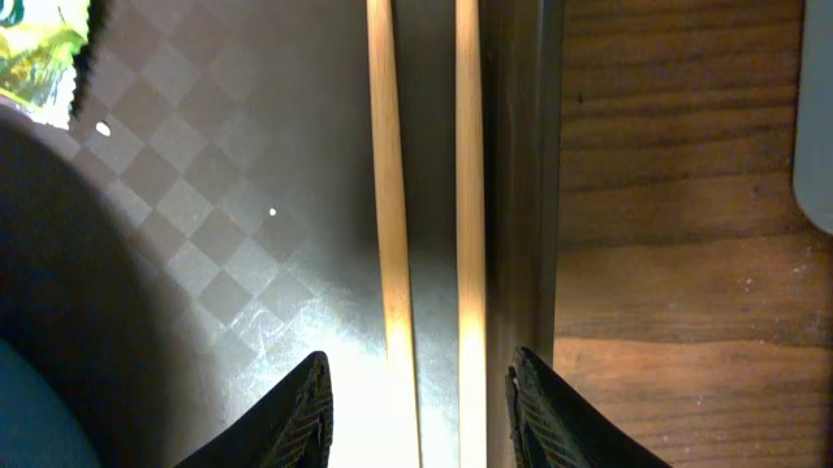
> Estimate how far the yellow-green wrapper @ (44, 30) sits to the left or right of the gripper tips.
Left: 9.3 cm.
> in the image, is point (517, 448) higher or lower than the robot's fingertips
Lower.
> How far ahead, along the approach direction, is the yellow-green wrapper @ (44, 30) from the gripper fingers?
Roughly 4.4 cm.
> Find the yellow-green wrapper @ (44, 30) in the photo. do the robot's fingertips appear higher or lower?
Lower.
